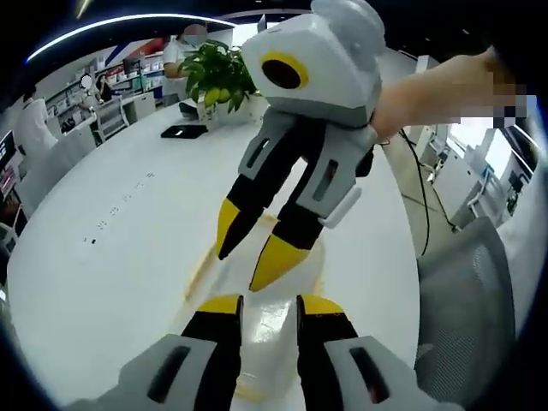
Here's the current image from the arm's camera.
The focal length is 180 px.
In this picture, how far from the camera is pixel [404, 157], in cm? No need to be exact.
267 cm
What distance is the potted plant at [219, 76] from the camera at, in cm? No need to be exact.
41 cm
Tell me the distance from the camera to pixel [346, 253]. (in cm) No need to be exact.
26 cm
Measured from the camera, is pixel [185, 111] farther than pixel [136, 276]? (yes/no)
yes
Pixel [241, 130] or the food container at [256, 330]: which one is nearer the camera?
the food container at [256, 330]
Give me the depth of pixel [237, 121]. (in cm) No need to be exact.
56 cm
